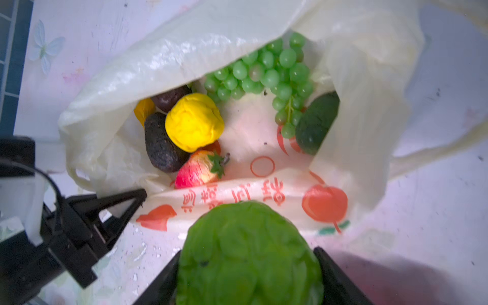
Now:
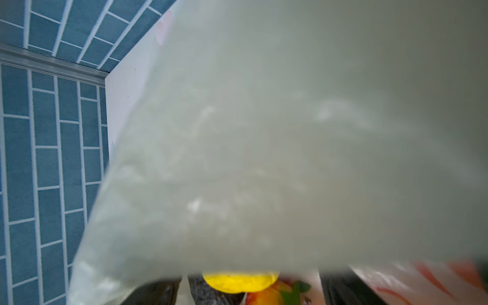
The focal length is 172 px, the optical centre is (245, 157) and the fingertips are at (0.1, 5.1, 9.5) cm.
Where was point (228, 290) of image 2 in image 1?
[179, 144]
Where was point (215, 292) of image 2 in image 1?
[170, 147]
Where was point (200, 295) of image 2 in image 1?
[157, 149]
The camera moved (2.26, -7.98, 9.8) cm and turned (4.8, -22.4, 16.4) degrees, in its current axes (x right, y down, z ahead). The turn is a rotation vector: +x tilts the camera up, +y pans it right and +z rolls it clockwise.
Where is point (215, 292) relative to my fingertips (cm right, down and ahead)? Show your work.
Same point in image 1: (170, 147)
Lens distortion: small, but non-square pixels can throw off triangulation
Estimated depth ≈ 14.9 cm
Right of the camera ≈ -2.6 cm
Down from the camera ≈ 11.0 cm
Offset = (right, down, depth) - fingertips = (-2.6, 11.0, 14.9) - (0.1, 5.1, 9.5) = (-2.7, 5.9, 5.4) cm
Between the fingers? no
